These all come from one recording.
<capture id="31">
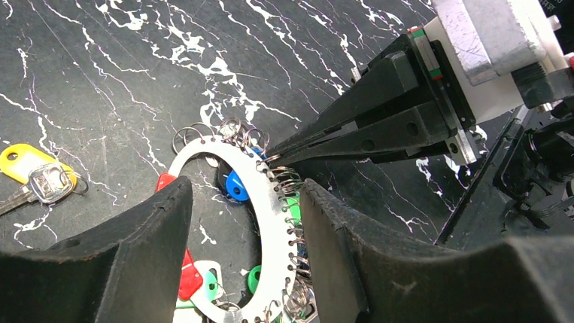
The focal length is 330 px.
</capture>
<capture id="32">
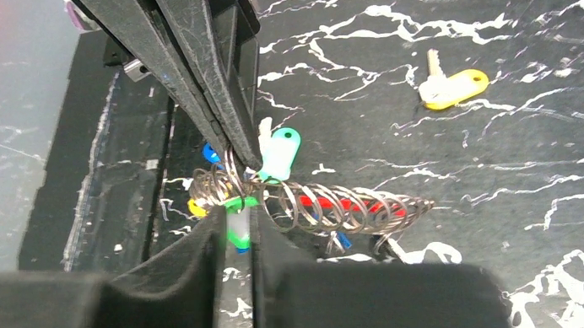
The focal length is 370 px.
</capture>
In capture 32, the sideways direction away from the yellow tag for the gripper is left.
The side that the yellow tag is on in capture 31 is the left.
